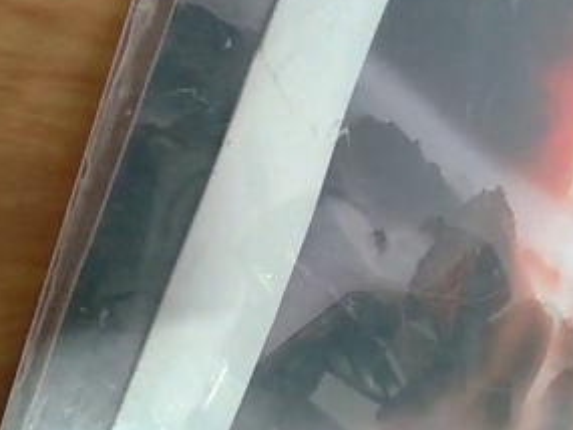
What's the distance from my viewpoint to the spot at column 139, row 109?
101 millimetres

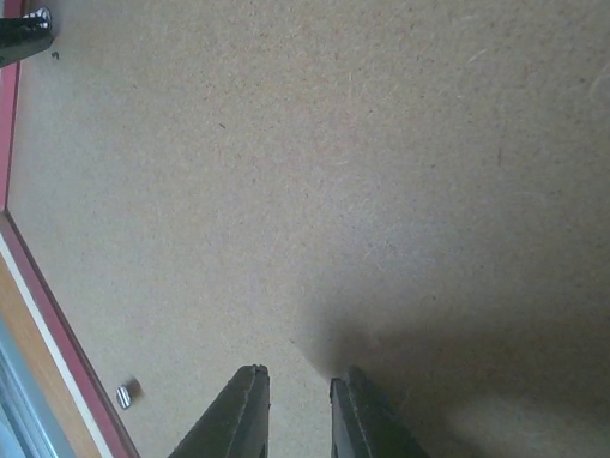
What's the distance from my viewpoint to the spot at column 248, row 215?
108 millimetres

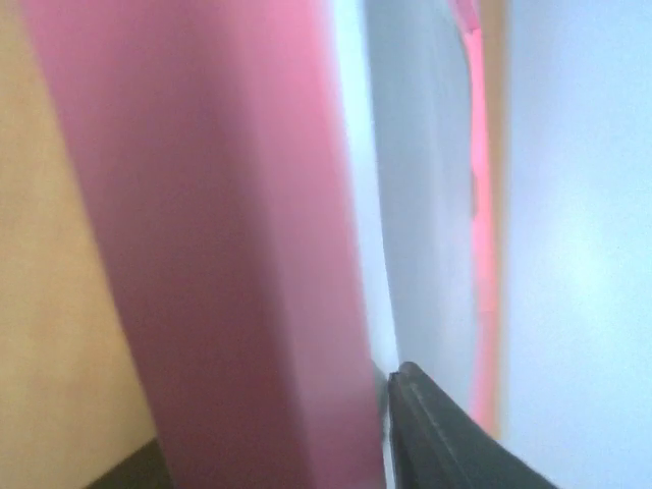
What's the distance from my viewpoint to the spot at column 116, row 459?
196 millimetres

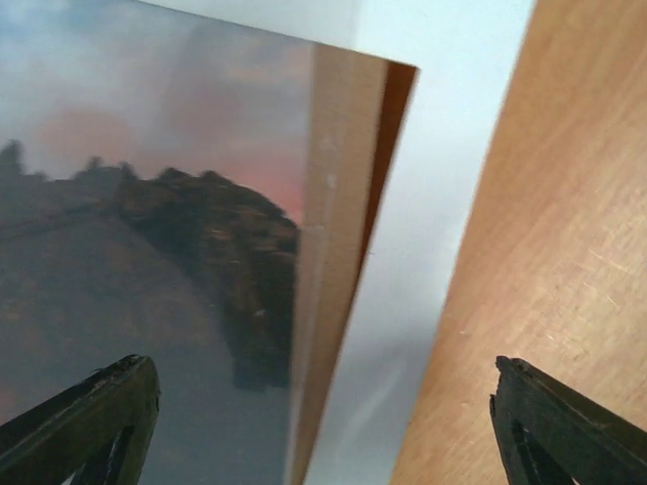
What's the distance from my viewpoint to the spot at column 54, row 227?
128 millimetres

